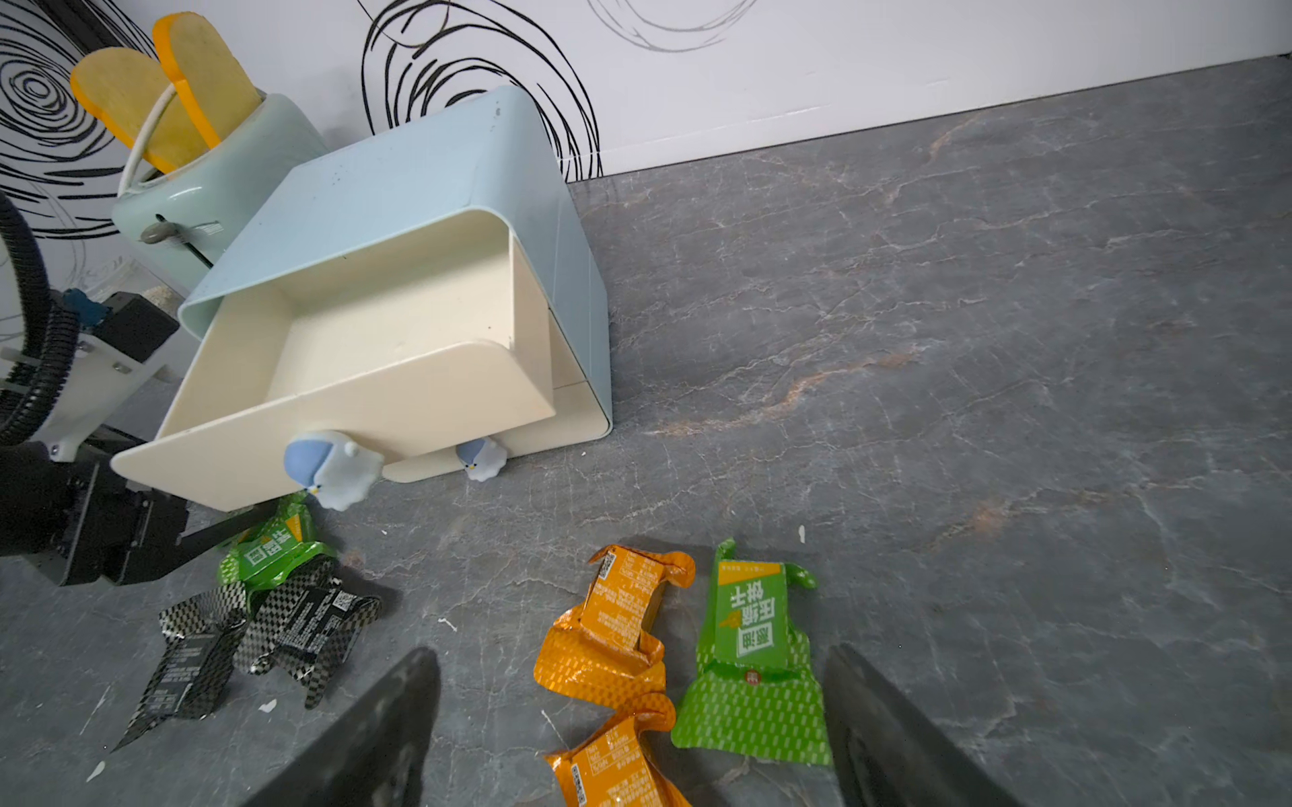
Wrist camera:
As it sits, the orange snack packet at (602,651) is 0.018 m tall.
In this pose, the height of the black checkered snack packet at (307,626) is 0.019 m.
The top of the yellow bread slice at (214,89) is 0.236 m above the table.
